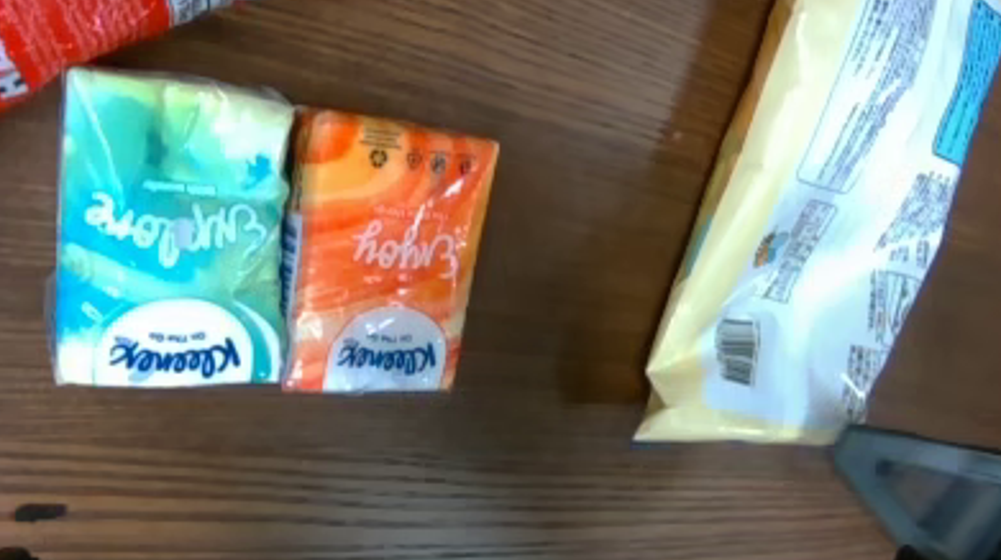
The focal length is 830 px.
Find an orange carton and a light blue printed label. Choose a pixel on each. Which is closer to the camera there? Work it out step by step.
Orange carton: at (390, 205), depth ≈ 21.6 cm
Light blue printed label: at (986, 26), depth ≈ 31.1 cm
Comparison: 21.6 < 31.1
Answer: orange carton
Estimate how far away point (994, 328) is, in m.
0.44
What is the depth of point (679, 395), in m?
0.30
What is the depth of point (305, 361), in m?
0.22
